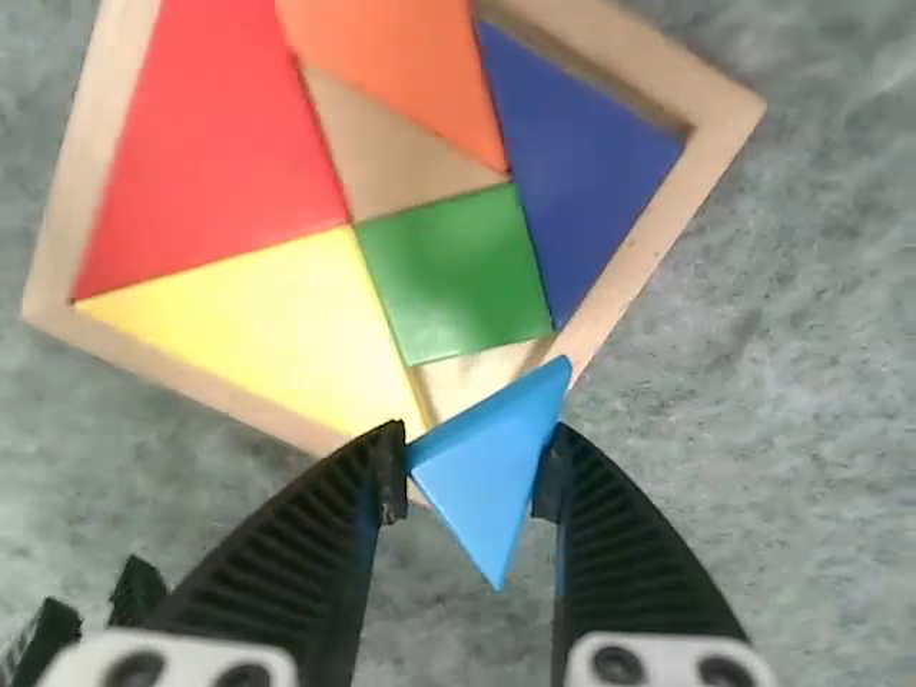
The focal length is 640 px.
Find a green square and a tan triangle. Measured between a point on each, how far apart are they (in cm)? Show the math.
Green square: pixel (452, 265), depth ≈ 14.5 cm
Tan triangle: pixel (395, 168), depth ≈ 13.7 cm
Gap in the image plane ≈ 2.3 cm
Depth gap = 14.5 - 13.7 = 0.8 cm
Distance = √(gap in the image plane² + depth gap²) = √(2.3² + 0.8²) = 2.4 cm
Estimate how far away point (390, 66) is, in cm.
12.8
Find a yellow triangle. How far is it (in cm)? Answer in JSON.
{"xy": [281, 321], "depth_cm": 15.2}
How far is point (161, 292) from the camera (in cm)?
15.1
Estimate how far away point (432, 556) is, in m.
0.196
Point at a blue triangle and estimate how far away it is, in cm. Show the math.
Position in the image: (473, 465)
Edges: (424, 436), (534, 474)
Apparent size = √((534 - 424)² + (474 - 436)²) = 116 px
Real size ≈ 2.1 cm
Depth = focal length × real size / apparent size = 640 × 2.1 / 116 = 11.6 cm
